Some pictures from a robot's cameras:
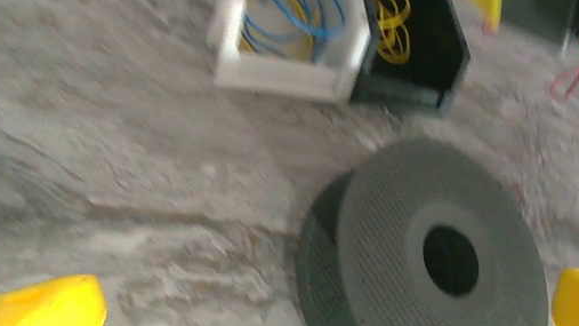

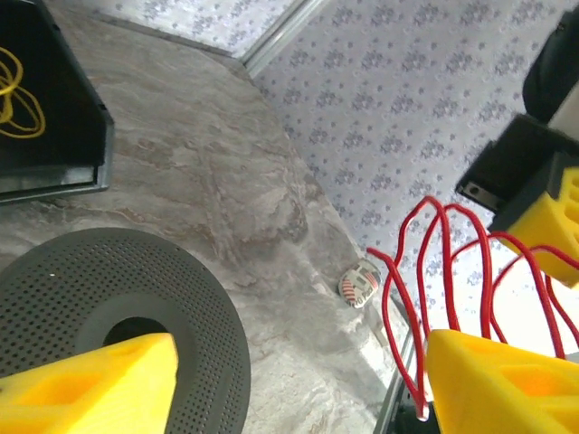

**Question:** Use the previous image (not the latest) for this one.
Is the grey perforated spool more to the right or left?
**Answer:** right

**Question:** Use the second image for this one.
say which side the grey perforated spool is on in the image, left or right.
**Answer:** left

